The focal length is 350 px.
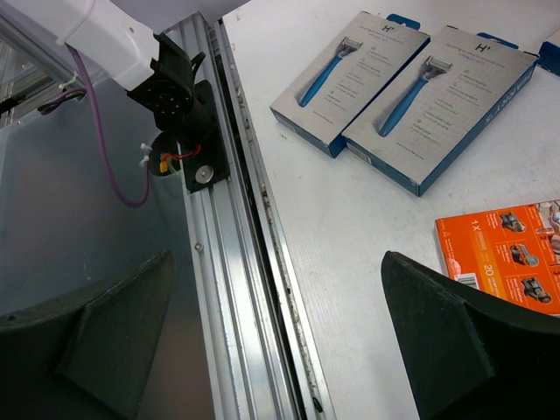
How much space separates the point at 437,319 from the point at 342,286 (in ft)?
0.941

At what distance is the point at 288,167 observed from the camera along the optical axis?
1.501 feet

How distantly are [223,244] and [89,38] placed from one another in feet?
0.897

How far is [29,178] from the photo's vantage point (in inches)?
26.09

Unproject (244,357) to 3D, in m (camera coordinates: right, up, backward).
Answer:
(-0.038, -0.166, -0.383)

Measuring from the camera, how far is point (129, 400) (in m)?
0.107

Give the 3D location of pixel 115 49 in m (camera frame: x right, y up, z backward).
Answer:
(-0.173, 0.170, -0.364)

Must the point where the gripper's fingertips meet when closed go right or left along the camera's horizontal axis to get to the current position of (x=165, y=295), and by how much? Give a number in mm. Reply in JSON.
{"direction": "left", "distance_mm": 43}

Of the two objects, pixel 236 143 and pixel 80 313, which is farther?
pixel 236 143

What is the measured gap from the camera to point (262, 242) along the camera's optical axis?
0.442 metres

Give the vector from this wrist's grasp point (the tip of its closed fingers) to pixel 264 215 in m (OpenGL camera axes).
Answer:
(-0.015, 0.010, -0.297)

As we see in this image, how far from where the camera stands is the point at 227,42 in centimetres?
60.4

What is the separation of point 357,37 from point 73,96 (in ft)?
1.871

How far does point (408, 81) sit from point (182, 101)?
0.275 m

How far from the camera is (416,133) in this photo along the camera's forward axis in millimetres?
372

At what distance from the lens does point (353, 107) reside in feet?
1.360

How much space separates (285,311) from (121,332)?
1.005 ft

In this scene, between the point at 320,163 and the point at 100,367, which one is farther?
the point at 320,163

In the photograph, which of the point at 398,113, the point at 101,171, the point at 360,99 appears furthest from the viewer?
the point at 101,171

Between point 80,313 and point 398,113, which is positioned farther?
point 398,113

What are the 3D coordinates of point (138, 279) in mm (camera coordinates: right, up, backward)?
(-46, -23, -114)

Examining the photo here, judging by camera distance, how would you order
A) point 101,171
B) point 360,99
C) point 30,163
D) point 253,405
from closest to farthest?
1. point 253,405
2. point 360,99
3. point 101,171
4. point 30,163

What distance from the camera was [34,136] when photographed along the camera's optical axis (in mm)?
713

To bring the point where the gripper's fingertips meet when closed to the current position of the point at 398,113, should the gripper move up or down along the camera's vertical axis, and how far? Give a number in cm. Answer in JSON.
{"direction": "up", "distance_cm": 12.7}

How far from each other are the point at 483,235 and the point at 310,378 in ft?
0.724

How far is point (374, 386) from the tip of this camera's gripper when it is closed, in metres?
0.252

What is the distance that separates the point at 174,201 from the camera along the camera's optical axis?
50.5 cm
